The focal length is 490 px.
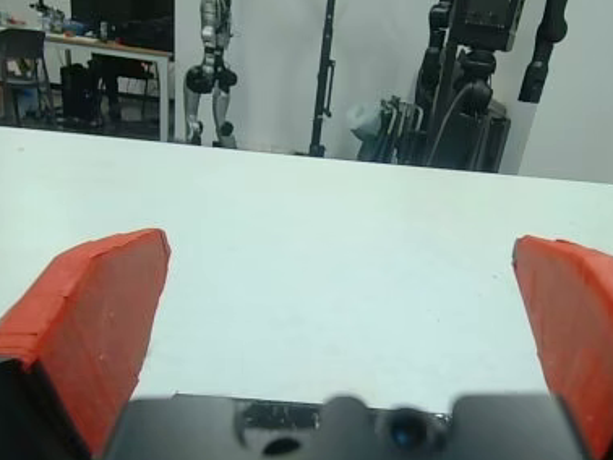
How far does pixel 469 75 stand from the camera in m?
1.235

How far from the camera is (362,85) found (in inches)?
74.25

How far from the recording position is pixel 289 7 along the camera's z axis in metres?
1.689

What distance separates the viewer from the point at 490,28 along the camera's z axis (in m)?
1.128

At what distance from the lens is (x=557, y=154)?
1.866m

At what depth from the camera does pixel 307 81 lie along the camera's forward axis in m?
1.762

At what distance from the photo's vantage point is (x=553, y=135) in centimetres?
184.5
